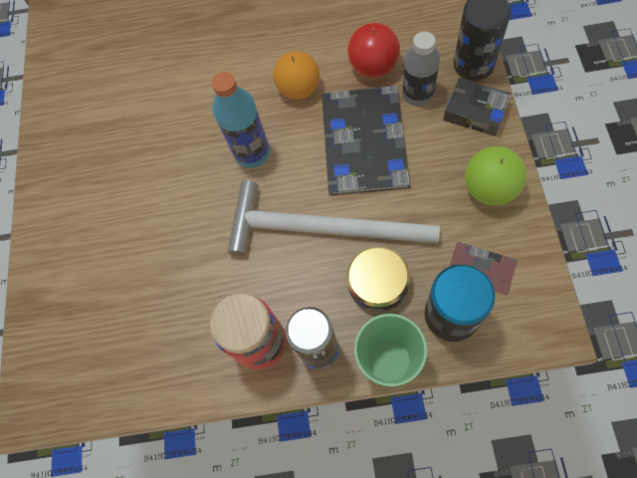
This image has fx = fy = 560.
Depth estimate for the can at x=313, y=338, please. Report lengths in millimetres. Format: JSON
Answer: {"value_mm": 623}
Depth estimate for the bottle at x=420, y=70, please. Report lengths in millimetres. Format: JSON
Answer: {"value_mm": 796}
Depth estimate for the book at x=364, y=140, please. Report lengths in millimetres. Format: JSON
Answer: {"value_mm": 850}
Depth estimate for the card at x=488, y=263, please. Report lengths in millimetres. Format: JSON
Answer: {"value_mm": 772}
